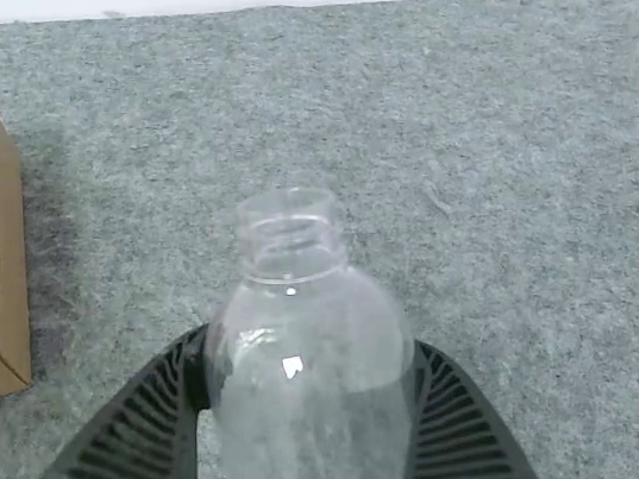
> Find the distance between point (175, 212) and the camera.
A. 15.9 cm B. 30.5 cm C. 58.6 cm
B.
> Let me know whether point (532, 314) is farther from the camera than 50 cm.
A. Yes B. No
B.
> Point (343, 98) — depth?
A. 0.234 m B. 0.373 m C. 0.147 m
B.
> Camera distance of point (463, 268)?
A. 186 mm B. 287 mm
B.
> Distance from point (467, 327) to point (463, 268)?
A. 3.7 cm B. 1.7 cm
A.
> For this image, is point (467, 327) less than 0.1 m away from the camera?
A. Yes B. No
B.
